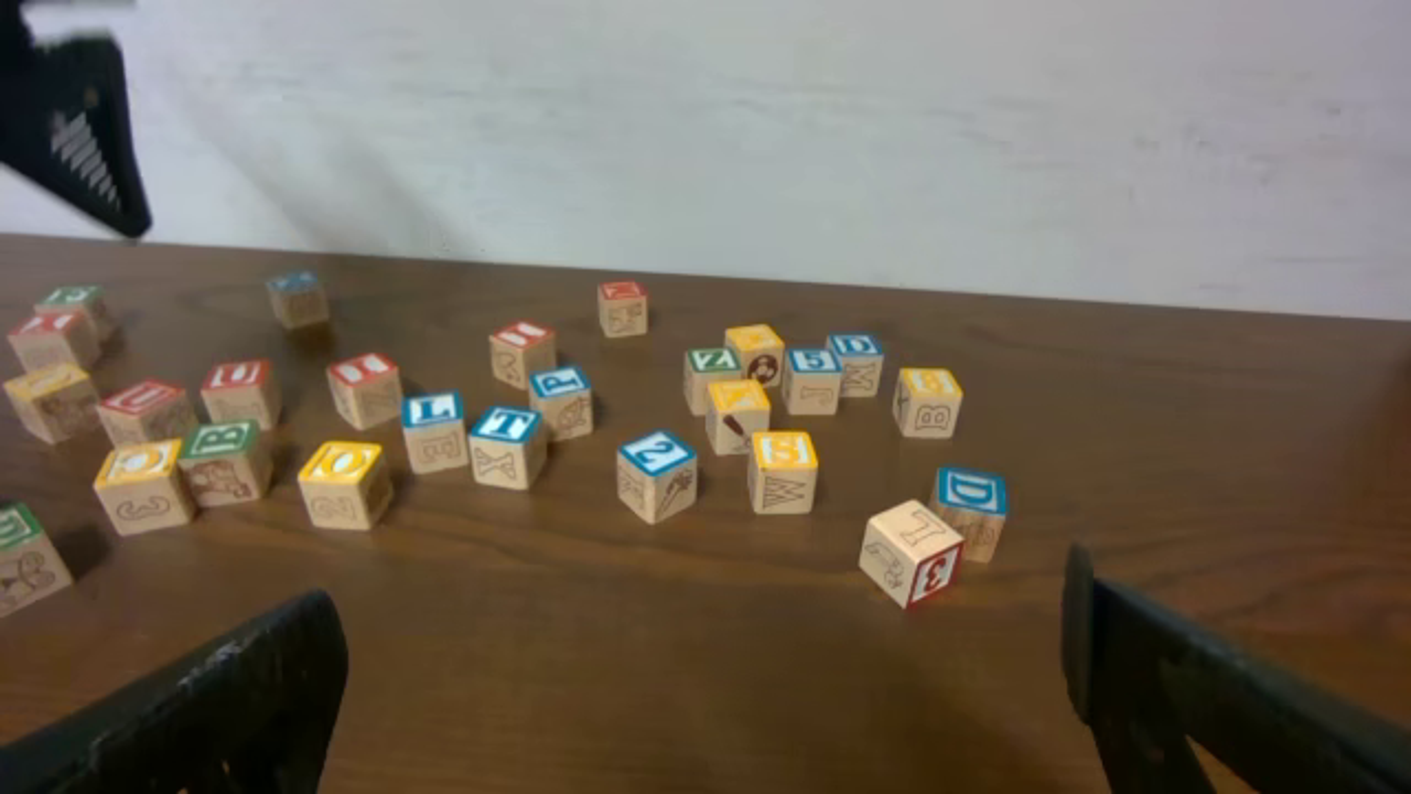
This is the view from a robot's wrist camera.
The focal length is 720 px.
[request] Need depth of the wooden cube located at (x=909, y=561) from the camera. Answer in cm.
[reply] 30.1 centimeters
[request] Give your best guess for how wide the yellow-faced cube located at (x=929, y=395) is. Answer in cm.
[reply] 3.7 centimeters
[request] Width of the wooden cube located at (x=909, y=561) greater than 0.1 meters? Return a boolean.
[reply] false
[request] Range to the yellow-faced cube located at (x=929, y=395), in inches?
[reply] 16.0 inches
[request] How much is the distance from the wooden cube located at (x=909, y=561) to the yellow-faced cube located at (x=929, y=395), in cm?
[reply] 13.2 centimeters
